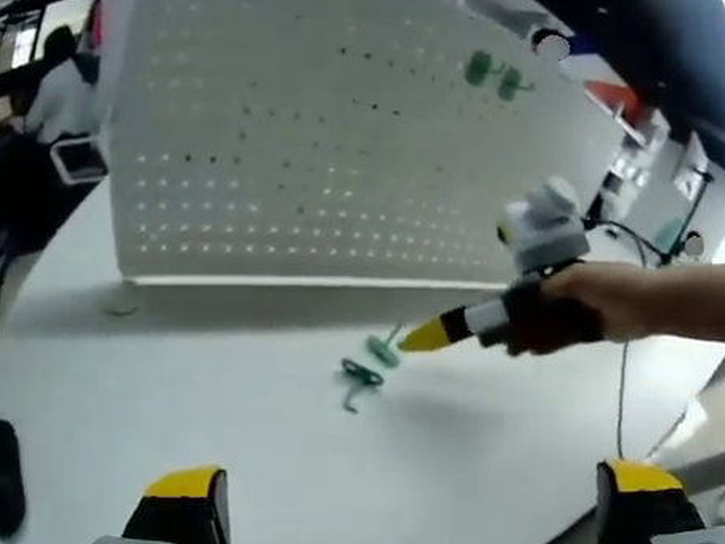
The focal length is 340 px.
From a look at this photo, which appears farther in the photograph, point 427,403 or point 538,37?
point 538,37

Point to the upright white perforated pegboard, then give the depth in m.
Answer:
(292, 143), 0.329 m

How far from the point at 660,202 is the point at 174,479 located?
5.618m

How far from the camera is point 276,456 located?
9.19 inches

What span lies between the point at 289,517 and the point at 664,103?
17.760 ft

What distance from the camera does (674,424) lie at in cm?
35.4

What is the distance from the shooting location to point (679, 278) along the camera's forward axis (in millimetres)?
180

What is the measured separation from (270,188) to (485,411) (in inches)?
12.91

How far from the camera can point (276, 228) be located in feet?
1.245

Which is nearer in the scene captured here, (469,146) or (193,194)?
(193,194)

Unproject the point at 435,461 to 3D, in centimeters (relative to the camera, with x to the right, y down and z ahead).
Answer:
(6.0, 16.4, 25.9)

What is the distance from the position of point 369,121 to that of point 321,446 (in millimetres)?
316

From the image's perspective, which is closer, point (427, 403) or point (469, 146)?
point (427, 403)

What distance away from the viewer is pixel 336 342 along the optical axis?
361mm

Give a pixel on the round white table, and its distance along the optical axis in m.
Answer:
(210,400), 0.260 m

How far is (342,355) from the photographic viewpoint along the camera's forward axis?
347 millimetres

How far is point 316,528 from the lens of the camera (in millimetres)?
189

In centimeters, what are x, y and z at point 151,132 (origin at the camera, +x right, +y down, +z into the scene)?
(-21.0, -14.1, 26.9)

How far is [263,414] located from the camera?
26.3cm
